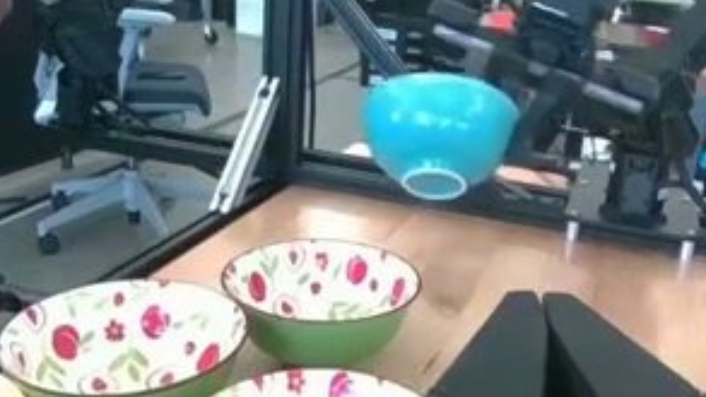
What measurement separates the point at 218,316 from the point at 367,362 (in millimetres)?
107

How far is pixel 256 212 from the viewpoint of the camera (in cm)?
75.4

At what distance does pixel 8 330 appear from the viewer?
0.415 m

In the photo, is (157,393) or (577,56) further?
(577,56)

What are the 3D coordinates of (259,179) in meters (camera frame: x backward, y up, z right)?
(-0.824, 0.019, -0.092)

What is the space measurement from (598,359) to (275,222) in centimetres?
66.2

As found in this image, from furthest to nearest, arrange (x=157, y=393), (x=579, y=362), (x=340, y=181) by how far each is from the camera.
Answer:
(x=340, y=181) → (x=157, y=393) → (x=579, y=362)

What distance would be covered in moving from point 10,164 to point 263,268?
2802mm

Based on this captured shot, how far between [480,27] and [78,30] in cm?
47.6

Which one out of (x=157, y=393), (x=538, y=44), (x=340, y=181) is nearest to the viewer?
(x=157, y=393)

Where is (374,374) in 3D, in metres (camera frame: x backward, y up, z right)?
(-0.493, -0.110, 0.015)

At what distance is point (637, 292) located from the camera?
619 mm

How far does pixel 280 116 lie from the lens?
82.3 cm

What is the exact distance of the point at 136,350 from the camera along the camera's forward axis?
0.452m

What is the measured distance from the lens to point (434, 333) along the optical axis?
54.3 cm

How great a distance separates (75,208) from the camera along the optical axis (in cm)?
278.7

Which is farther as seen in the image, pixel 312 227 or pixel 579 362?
pixel 312 227

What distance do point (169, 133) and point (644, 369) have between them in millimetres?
858

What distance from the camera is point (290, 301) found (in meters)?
0.521

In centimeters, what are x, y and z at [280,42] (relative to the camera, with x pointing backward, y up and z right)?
(-81.3, 15.7, -6.9)

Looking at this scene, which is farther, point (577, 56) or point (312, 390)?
point (577, 56)

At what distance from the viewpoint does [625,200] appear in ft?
2.368

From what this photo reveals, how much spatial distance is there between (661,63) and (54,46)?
625mm
